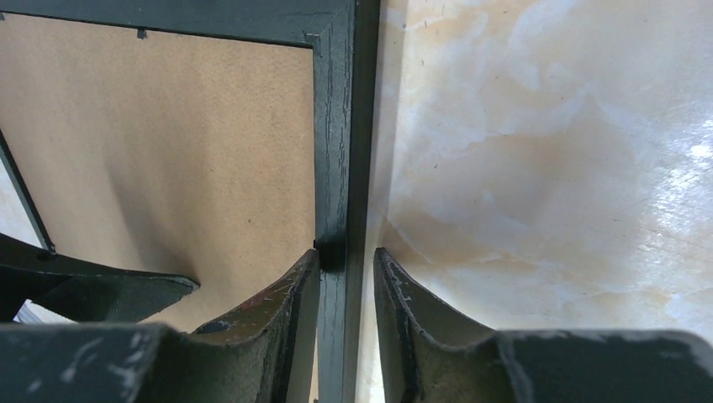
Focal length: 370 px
I need to know whether the brown backing board @ x=156, y=125 is less than 7 centimeters from the hand's fingertips. Yes or no?

No

